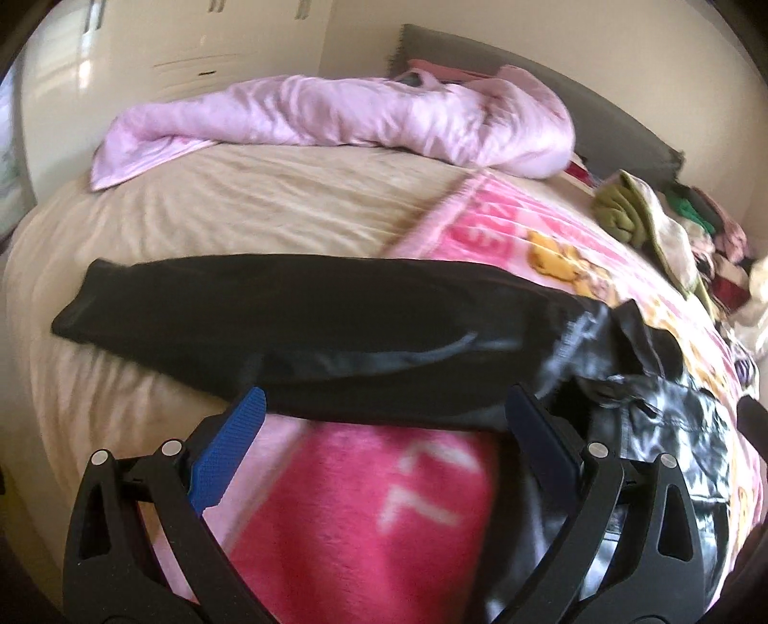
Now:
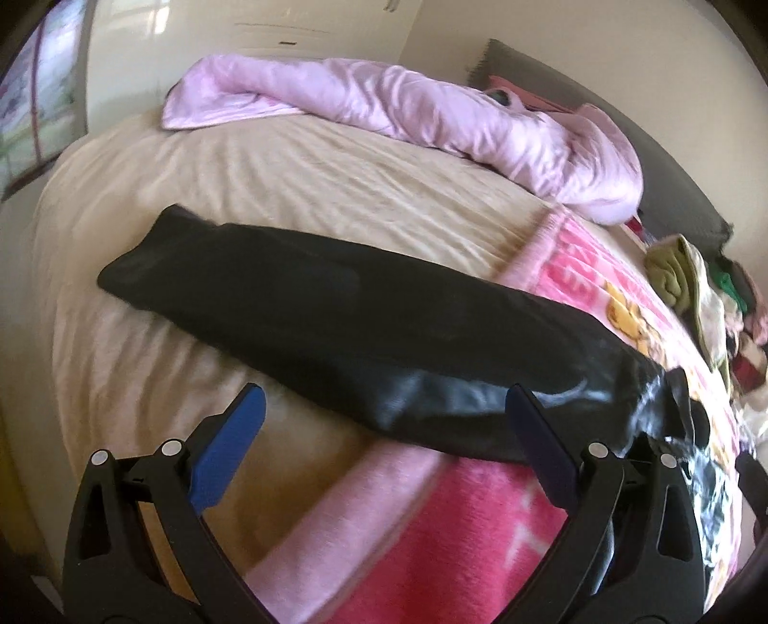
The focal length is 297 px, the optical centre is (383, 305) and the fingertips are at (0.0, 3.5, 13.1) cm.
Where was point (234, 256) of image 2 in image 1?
[137, 289]
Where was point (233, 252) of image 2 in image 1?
[139, 285]
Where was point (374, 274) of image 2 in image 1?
[256, 277]
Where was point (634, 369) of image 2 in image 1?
[549, 311]
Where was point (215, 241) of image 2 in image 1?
[126, 279]
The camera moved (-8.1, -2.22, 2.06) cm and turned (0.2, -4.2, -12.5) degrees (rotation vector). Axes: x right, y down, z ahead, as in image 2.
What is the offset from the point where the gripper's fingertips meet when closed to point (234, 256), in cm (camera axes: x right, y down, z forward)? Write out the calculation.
Match in image 1: (137, 289)
Lens distortion: too large to triangulate
Estimated depth ≈ 16.7 cm
Right of the camera ≈ -9.3 cm
Down from the camera ≈ -3.1 cm
Offset = (right, down, depth) - fingertips = (-9.3, -3.1, 16.7) - (0.0, 3.5, 13.1) = (-9.3, -6.6, 3.6) cm
Would closing now pinch that exact spot? no
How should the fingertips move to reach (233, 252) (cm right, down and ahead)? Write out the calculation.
Match in image 1: (139, 285)
Lens distortion: too large to triangulate
Estimated depth ≈ 16.9 cm
Right of the camera ≈ -9.6 cm
Down from the camera ≈ -3.4 cm
Offset = (right, down, depth) - fingertips = (-9.6, -3.4, 16.9) - (0.0, 3.5, 13.1) = (-9.6, -6.9, 3.8) cm
Would closing now pinch that exact spot? no
